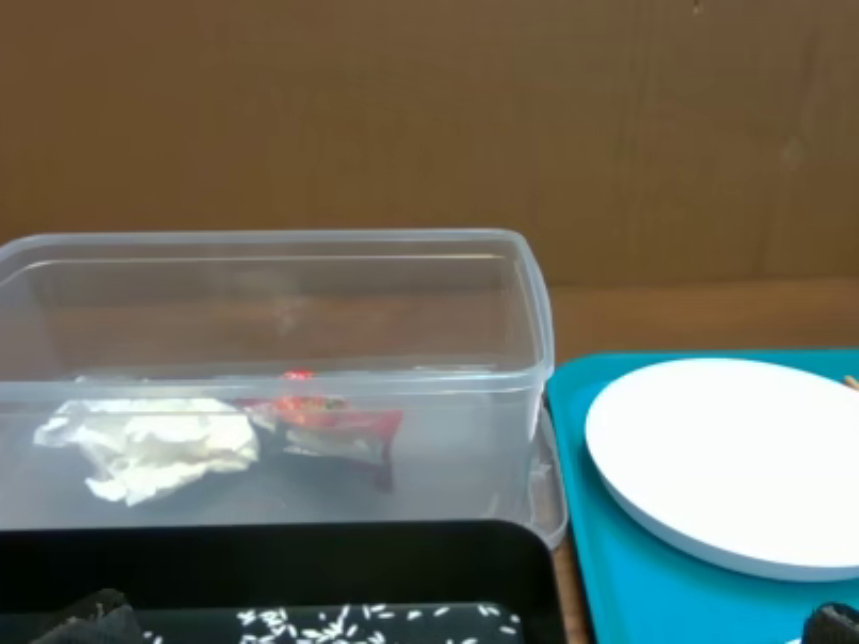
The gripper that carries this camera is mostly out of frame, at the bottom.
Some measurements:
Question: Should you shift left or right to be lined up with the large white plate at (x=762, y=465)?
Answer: right

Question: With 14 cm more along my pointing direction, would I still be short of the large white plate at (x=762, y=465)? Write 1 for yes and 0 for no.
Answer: 1

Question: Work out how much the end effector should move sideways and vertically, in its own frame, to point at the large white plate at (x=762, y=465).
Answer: 16.1 cm right, then 13.7 cm down

